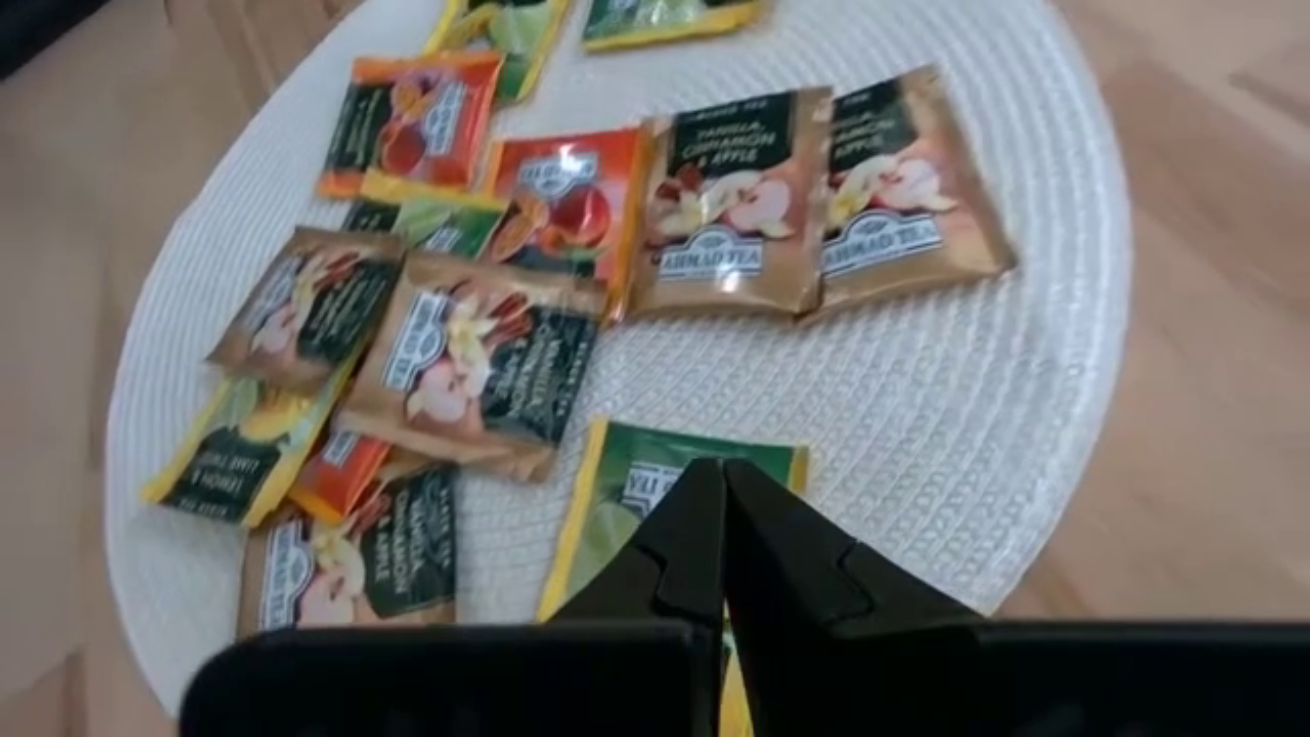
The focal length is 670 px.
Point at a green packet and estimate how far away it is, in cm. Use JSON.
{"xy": [639, 457], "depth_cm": 18.1}
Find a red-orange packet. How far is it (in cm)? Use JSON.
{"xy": [416, 109], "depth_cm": 27.4}
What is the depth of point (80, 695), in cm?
21.3
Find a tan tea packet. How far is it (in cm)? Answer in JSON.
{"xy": [739, 166], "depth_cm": 20.9}
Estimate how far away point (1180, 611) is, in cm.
13.5
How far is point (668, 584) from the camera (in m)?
0.064
